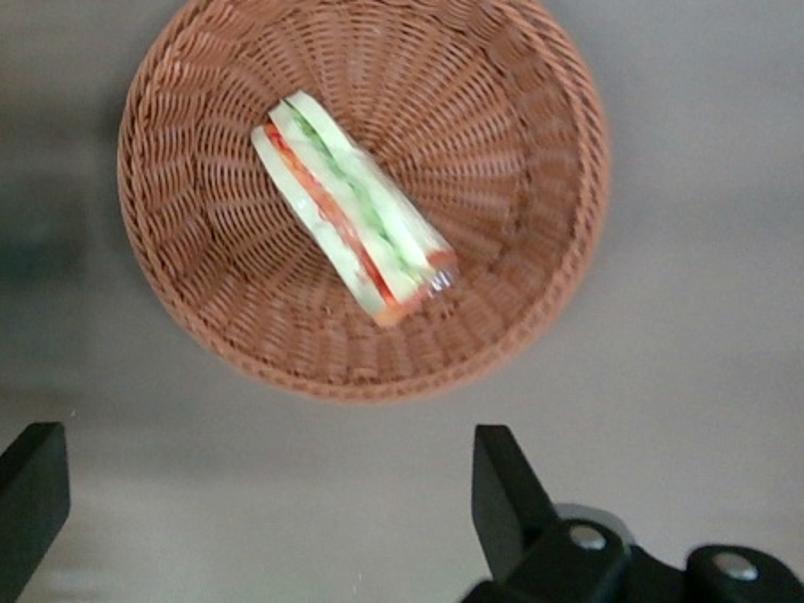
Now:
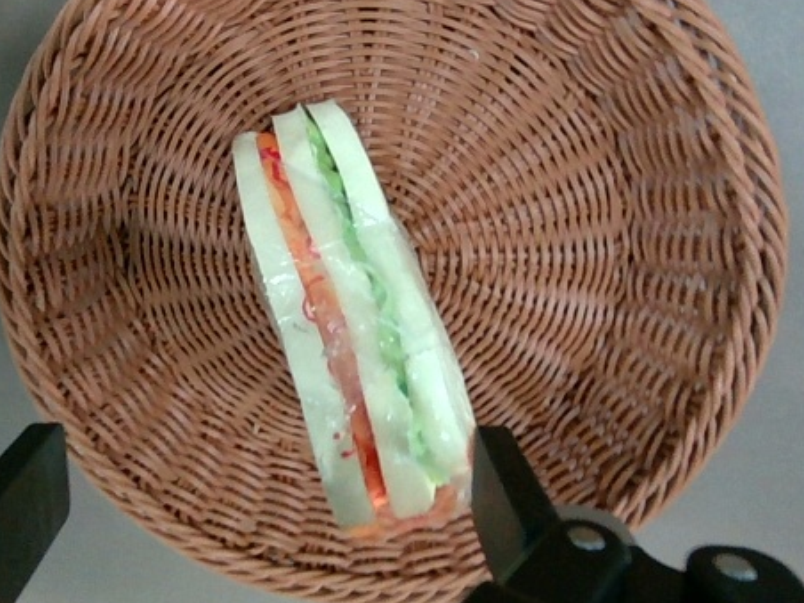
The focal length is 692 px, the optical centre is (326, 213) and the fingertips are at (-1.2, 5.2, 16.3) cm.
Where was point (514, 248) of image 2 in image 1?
[444, 141]
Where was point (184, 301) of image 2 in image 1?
[256, 245]
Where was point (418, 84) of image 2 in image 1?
[349, 62]
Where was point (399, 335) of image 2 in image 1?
[373, 209]
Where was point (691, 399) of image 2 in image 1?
[576, 196]
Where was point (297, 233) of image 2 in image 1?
[304, 175]
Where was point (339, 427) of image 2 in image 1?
[357, 269]
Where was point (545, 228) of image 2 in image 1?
[458, 122]
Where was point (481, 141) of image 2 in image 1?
[399, 83]
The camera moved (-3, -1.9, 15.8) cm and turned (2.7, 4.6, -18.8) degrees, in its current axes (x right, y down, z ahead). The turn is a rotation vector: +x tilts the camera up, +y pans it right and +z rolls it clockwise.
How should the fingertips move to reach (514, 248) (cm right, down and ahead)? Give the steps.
Match in image 1: (444, 141)
Lens distortion: small
Corrected for the turn = (444, 141) rotated by (-2.7, -4.6, 18.8) degrees = (400, 206)
Shift in x = 400 - 514 = -114 px
Pixels from centre = 400 - 326 = 74 px
Depth = (focal length × move right - pixels from centre × move ahead) / shift = (692 × (-3) - 74 × 15.8) / (-114) = (-2076 - 1169.2) / (-114) = -3245.2 / (-114) = 28.5 cm
Right of the camera = (x - centre x) × depth / focal length = (514 - 326) × 28.5 / 692 = 7.7 cm
Down from the camera = (y - centre y) × depth / focal length = (248 - 213) × 28.5 / 692 = 1.4 cm
Offset = (right, down, depth) - fingertips = (7.7, 1.4, 28.5) - (-1.2, 5.2, 16.3) = (8.9, -3.8, 12.2) cm
Would the fingertips close on that exact spot? no
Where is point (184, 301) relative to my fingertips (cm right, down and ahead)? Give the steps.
Match in image 1: (256, 245)
Lens distortion: small
Corrected for the turn = (256, 245) rotated by (-2.7, -4.6, 18.8) degrees = (188, 244)
Shift in y = 244 - 301 = -57 px
Pixels from centre = 244 - 213 = 31 px
Depth = (focal length × move down - pixels from centre × move ahead) / shift = (692 × (-1.9) - 31 × 15.8) / (-57) = (-1314.8 - 489.8) / (-57) = -1804.6 / (-57) = 31.7 cm
Right of the camera = (x - centre x) × depth / focal length = (184 - 326) × 31.7 / 692 = -6.5 cm
Down from the camera = (y - centre y) × depth / focal length = (301 - 213) × 31.7 / 692 = 4.0 cm
Offset = (right, down, depth) - fingertips = (-6.5, 4.0, 31.7) - (-1.2, 5.2, 16.3) = (-5.3, -1.2, 15.4) cm
Would the fingertips close on that exact spot? no
